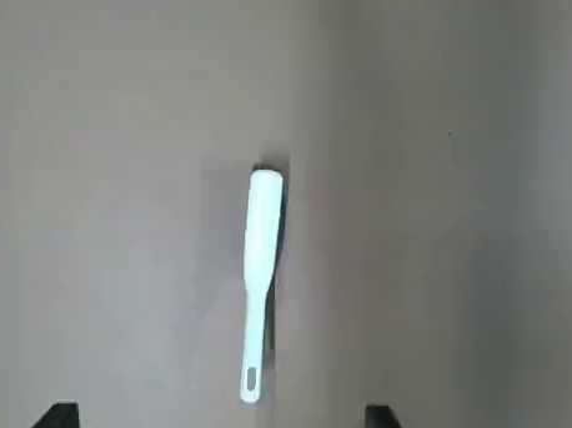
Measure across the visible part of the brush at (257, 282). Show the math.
True size ≈ 27.5 cm
Endpoints: (248, 402), (267, 168)
Apparent size = √((267 − 248)² + (402 − 168)²) = 235 px
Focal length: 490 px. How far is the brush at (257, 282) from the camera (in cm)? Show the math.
Distance from the camera = focal length × true size ÷ apparent size = 490 × 27.5 ÷ 235 = 57.3 cm
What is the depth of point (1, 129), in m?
0.60
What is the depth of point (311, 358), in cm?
65.2
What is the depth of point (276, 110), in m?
0.60
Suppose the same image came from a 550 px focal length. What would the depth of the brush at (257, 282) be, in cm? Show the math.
Distance from the camera = focal length × true size ÷ apparent size = 550 × 27.5 ÷ 235 = 64.4 cm
